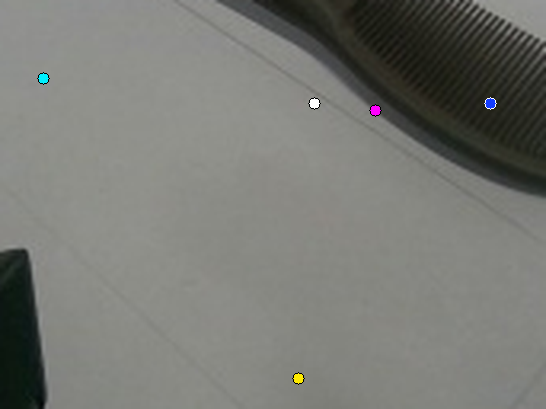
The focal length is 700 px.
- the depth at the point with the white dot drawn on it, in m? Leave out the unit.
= 0.235
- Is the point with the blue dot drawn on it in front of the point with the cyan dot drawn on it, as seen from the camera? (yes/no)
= yes
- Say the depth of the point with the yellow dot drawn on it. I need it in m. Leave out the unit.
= 0.194
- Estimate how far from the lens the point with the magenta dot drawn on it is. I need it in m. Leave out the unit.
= 0.230
